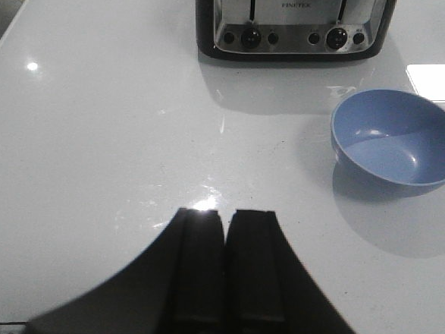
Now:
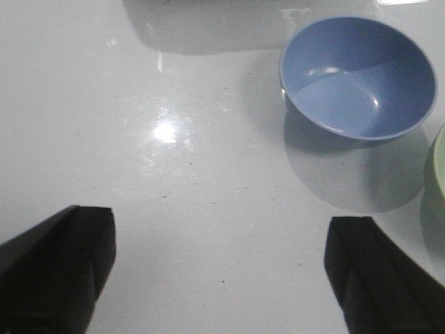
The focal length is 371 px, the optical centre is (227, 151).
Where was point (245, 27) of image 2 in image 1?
[299, 97]
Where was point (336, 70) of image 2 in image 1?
[379, 133]
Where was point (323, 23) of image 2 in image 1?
[368, 94]
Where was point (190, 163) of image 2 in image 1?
[250, 198]
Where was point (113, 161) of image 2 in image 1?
[186, 190]
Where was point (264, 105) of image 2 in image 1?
[315, 158]
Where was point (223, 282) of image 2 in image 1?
hidden
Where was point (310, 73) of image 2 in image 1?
[357, 133]
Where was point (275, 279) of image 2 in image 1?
hidden
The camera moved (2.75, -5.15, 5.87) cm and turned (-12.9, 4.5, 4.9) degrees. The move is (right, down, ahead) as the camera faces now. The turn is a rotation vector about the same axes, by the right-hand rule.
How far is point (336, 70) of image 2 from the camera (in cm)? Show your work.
Same point in image 1: (379, 133)
Lens distortion: small
Without the rotation = (379, 133) rotated by (12.9, -4.5, -4.9) degrees = (346, 37)
Disparity in y = 37 − 70 = -33 px
Pixels from centre = 37 − 151 = -114 px
Depth = (focal length × move down − pixels from centre × move ahead) / disparity = (371 × (-5.15) − (-114) × 5.87) / (-33) = (-1910.65 − (-669.18)) / (-33) = -1241.47 / (-33) = 37.6 cm
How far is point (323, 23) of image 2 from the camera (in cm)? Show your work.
Same point in image 1: (368, 94)
Lens distortion: small
Without the rotation = (368, 94) rotated by (12.9, -4.5, -4.9) degrees = (334, -5)
Disparity in y = -5 − 23 = -28 px
Pixels from centre = -5 − 151 = -156 px
Depth = (focal length × move down − pixels from centre × move ahead) / disparity = (371 × (-5.15) − (-156) × 5.87) / (-28) = (-1910.65 − (-915.72)) / (-28) = -994.93 / (-28) = 35.5 cm
